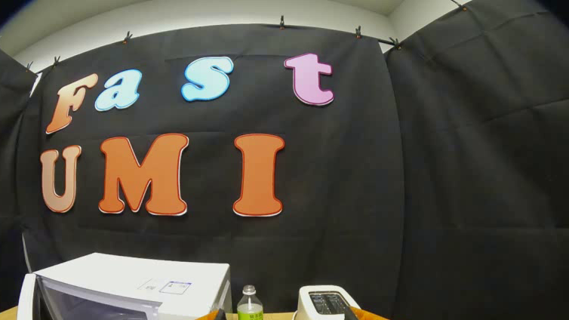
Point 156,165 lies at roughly 761 mm from the camera.
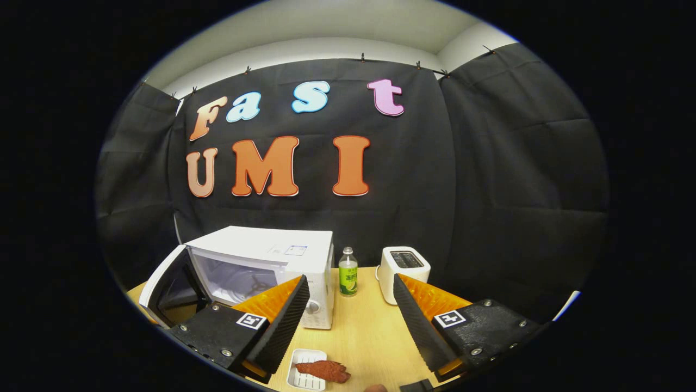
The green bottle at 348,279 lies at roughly 495 mm from the camera.
